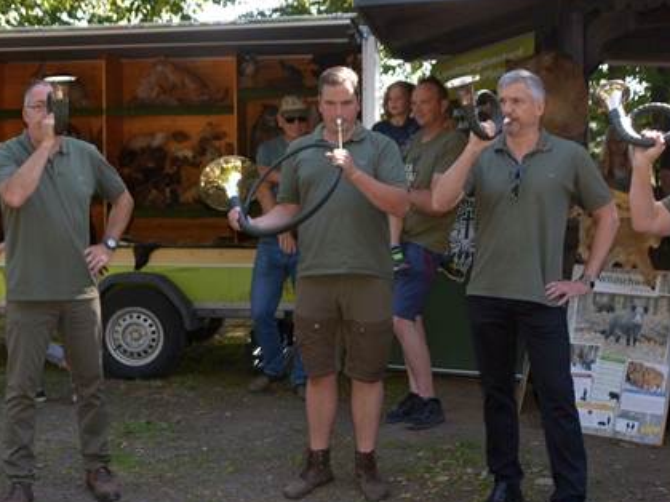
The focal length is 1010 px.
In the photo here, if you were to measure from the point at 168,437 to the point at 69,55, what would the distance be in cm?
455

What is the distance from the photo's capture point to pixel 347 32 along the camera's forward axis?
7764mm

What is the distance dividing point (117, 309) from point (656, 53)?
5249mm

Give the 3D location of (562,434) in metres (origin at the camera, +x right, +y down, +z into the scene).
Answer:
(0.97, 0.79, 4.48)

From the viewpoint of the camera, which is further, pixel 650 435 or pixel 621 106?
pixel 650 435

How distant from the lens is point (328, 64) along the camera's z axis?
9.17 m

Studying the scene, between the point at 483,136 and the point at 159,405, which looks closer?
the point at 483,136

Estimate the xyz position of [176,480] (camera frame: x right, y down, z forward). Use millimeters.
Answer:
(-861, 1246, 5425)

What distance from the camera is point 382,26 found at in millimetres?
7623

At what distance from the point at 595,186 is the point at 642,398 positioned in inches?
84.5

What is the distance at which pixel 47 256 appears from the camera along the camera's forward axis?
15.4ft

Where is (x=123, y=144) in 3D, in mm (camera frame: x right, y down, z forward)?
(-2120, -1068, 9980)

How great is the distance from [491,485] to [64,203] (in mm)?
2584

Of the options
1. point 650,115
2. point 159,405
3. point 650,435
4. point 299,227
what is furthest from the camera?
point 650,115

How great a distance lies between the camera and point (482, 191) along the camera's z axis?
454 centimetres

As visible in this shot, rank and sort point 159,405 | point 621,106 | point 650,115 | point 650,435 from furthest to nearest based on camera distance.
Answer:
point 650,115 → point 159,405 → point 650,435 → point 621,106

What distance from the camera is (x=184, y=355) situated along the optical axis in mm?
9231

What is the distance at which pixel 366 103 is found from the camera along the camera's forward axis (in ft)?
25.0

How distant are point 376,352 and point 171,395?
10.0 feet

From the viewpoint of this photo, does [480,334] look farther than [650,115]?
No

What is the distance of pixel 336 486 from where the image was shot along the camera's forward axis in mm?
5236

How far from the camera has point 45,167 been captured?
473 centimetres

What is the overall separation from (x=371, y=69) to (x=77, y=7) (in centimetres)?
700
